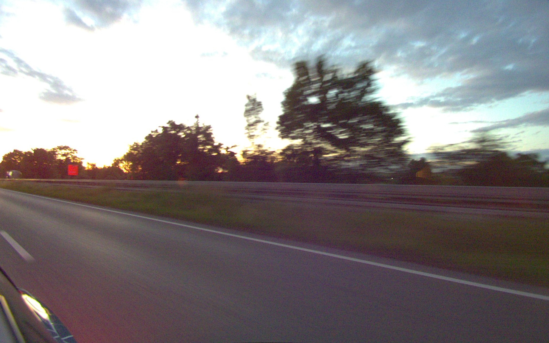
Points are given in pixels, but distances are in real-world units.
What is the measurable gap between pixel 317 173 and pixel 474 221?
709 inches

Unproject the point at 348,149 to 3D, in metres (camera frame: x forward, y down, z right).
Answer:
(21.52, -1.53, 5.91)

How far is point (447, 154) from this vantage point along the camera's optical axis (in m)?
18.5

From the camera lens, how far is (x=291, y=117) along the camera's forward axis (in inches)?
951

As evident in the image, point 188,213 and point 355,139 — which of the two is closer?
point 188,213

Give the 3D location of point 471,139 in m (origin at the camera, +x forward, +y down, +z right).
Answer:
(17.55, -1.89, 12.39)

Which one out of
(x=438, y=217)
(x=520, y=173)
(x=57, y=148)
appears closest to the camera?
(x=438, y=217)

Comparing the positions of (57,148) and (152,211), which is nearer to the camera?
(152,211)

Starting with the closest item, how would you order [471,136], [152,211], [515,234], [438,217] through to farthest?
1. [515,234]
2. [438,217]
3. [152,211]
4. [471,136]

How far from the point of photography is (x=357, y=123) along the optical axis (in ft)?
65.7

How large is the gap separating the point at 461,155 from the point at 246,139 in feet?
58.5

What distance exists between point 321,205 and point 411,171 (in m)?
13.7

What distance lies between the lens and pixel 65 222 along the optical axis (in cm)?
920

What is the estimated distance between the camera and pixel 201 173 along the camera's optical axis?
34.5m

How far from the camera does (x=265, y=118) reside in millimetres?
27602

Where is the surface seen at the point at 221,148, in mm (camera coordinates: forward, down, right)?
(36471, -2730, -6273)

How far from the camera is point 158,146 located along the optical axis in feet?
122

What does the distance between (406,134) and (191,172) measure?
25795 mm

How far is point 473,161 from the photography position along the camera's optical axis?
56.3ft

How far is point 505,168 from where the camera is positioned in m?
16.3

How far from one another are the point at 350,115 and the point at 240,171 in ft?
45.8

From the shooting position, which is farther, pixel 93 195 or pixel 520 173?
pixel 93 195

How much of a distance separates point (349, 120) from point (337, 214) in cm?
1323
